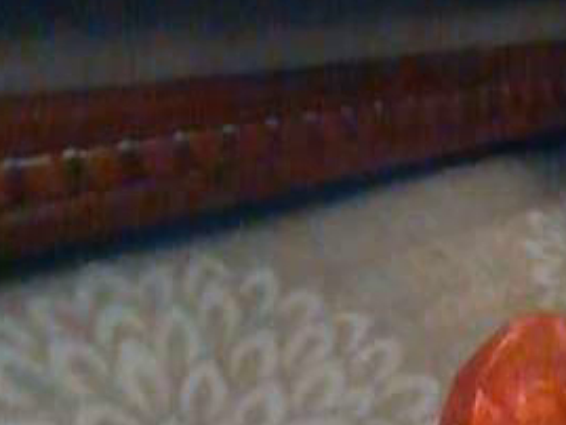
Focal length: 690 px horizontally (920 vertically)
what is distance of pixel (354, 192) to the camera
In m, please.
0.819 m.

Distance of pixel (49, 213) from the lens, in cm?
53.8 cm.

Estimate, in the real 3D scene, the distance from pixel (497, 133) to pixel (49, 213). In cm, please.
48.0 cm.

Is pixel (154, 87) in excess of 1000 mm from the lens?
Nope.

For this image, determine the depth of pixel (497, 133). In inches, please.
30.5 in.

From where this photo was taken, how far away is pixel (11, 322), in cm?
60.9 cm.

